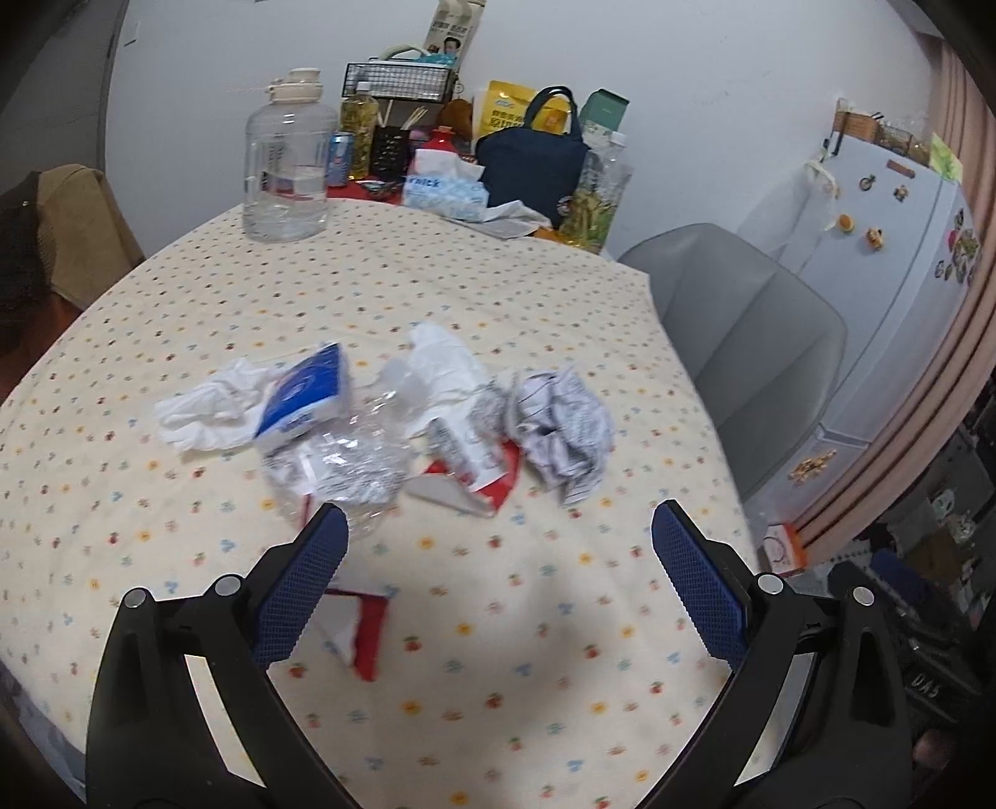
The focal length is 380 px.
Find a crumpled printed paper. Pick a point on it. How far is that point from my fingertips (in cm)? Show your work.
Where the fingertips would meet: at (496, 498), depth ≈ 13.1 cm
Crumpled printed paper: at (564, 420), depth ≈ 22.2 cm
Ahead = object depth - fingertip depth = 22.2 - 13.1 = 9.1 cm
Right of the fingertips ≈ 3.9 cm
Down from the fingertips ≈ -2.2 cm
Straight-line distance = √(ahead² + right² + down²) = √(9.1² + 3.9² + (-2.2)²) = 10.1 cm
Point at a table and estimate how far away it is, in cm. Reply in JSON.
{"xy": [509, 294], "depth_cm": 41.5}
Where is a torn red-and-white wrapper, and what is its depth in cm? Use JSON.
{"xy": [502, 490], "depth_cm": 21.9}
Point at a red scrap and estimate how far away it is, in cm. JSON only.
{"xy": [363, 633], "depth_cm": 13.7}
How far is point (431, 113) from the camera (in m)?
0.721
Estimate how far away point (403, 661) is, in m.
0.138
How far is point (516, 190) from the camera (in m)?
0.634
